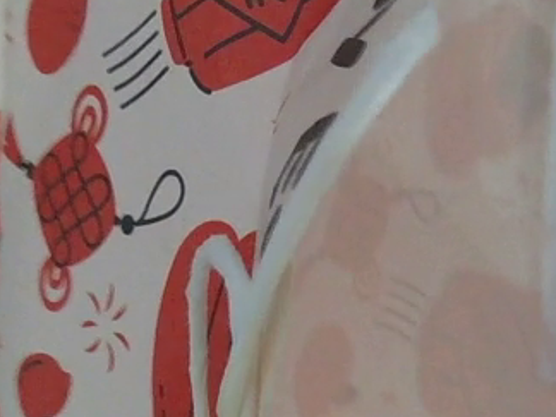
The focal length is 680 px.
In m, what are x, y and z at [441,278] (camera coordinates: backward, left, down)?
(-0.171, -0.041, 0.018)

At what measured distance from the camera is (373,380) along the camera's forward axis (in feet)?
0.57

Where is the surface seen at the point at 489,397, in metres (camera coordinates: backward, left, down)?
(-0.163, -0.050, 0.045)

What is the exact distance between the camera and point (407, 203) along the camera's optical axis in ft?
0.57

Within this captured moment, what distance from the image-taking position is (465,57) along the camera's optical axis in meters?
0.16

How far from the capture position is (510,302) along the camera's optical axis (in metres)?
0.16

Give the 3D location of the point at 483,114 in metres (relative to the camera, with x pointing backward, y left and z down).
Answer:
(-0.164, -0.049, -0.022)

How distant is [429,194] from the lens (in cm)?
17.2

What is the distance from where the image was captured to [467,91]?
16.5cm

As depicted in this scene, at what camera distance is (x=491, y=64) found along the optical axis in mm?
161

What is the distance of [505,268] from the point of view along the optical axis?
0.542 ft

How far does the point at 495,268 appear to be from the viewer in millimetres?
166
